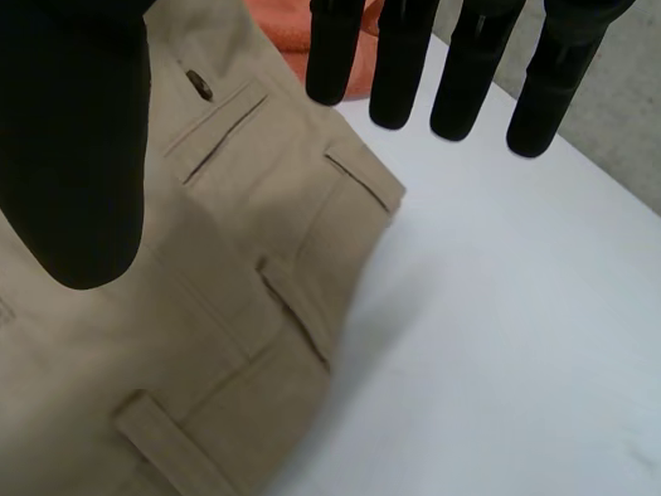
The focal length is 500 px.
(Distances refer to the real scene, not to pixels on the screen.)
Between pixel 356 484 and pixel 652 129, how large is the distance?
0.53m

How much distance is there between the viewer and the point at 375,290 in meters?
0.27

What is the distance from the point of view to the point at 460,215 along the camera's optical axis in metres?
0.35

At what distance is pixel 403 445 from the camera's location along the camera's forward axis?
0.22 m

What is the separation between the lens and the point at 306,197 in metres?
0.26

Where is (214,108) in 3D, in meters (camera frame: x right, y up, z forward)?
(-0.058, 0.070, 0.247)

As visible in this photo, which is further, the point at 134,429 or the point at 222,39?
the point at 222,39

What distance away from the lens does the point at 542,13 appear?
1.823 ft

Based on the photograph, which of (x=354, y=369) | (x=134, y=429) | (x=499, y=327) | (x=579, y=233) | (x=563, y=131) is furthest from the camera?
(x=563, y=131)

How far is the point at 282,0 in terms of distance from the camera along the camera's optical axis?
0.36 m

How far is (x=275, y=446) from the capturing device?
0.582ft

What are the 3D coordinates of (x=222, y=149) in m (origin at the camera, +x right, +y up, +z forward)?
(-0.052, 0.047, 0.237)

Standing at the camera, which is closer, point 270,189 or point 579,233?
point 270,189

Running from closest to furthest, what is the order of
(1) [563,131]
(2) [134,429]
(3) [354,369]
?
(2) [134,429] → (3) [354,369] → (1) [563,131]

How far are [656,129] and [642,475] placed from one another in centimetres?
40.6

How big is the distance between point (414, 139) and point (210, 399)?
0.934ft

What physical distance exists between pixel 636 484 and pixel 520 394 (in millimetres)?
85

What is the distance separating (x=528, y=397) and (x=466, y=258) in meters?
0.09

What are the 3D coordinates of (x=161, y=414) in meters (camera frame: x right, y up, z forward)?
(-0.054, -0.053, 0.157)

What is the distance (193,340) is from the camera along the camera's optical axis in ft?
0.55

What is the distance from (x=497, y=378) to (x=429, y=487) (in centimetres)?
8.0

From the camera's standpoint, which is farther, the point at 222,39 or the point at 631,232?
the point at 631,232

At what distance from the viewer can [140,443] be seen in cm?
15.1
